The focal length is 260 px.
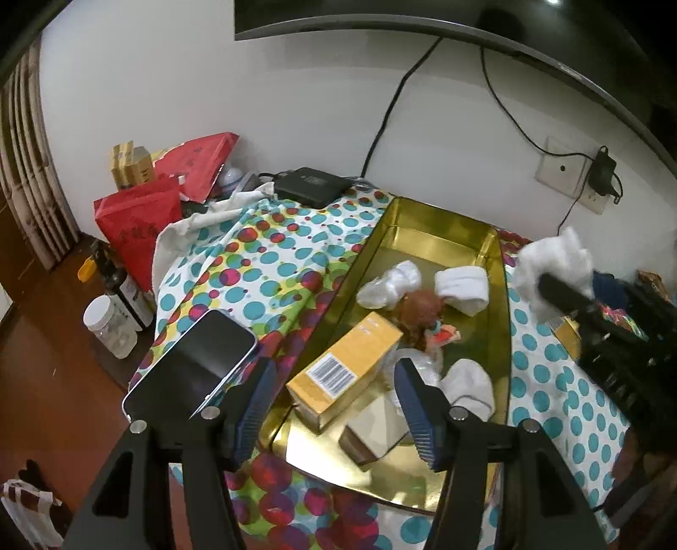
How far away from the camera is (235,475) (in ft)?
0.47

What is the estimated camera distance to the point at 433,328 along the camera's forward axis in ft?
0.67

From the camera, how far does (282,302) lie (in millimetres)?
258

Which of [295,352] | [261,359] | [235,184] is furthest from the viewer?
[235,184]

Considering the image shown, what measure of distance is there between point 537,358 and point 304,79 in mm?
532

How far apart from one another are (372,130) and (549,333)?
402 millimetres

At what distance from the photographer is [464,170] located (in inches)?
14.02

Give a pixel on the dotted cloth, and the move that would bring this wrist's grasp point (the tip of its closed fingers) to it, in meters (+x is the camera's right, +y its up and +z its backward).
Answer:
(271, 262), offset (-0.075, 0.068, -0.174)

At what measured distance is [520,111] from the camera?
0.24m

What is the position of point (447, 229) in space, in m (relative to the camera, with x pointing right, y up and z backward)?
(0.155, 0.084, -0.325)

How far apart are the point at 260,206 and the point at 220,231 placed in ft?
0.25

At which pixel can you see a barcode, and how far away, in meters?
(345,368), 0.156 meters

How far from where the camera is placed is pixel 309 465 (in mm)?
155

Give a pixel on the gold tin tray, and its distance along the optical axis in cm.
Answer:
[444, 235], 33.2 cm

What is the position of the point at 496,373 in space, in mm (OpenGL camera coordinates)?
(134, -69, -176)

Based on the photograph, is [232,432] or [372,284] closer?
[232,432]

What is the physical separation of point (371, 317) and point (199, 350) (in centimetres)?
15.5

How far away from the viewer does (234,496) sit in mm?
131

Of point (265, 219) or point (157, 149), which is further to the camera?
point (157, 149)

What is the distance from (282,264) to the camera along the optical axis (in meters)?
0.30
